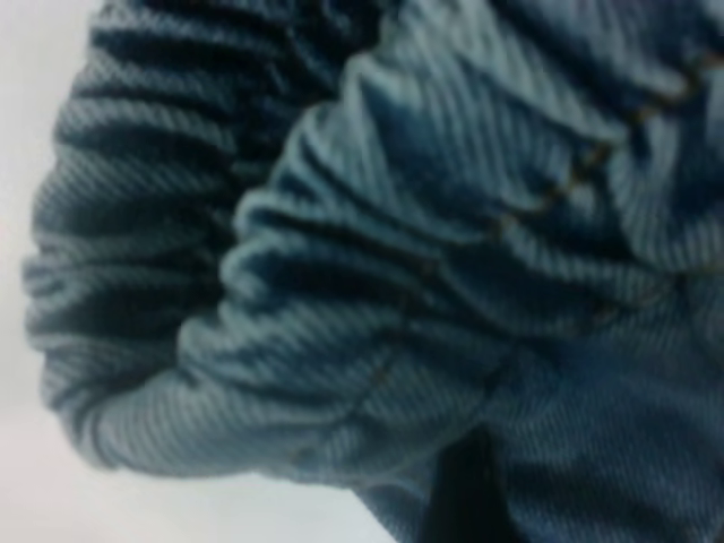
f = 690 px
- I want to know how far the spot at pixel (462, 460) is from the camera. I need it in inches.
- 4.1 in.
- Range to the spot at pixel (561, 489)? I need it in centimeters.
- 12.3 cm.
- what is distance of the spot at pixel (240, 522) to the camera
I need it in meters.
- 0.177 m.
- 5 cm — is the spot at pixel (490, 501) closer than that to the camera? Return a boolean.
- False
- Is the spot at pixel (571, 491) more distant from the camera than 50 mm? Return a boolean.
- True
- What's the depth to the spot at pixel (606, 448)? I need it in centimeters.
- 12.2 cm.
